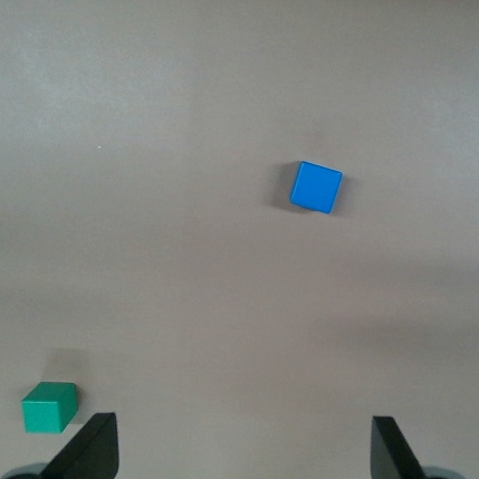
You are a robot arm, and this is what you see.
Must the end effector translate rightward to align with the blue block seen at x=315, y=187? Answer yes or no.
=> Yes
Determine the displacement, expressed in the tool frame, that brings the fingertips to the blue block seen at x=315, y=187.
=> Right 5.8cm, up 11.5cm and forward 34.9cm
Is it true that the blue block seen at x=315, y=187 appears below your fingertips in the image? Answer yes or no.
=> No
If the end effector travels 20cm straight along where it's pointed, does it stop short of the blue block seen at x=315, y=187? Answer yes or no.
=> Yes
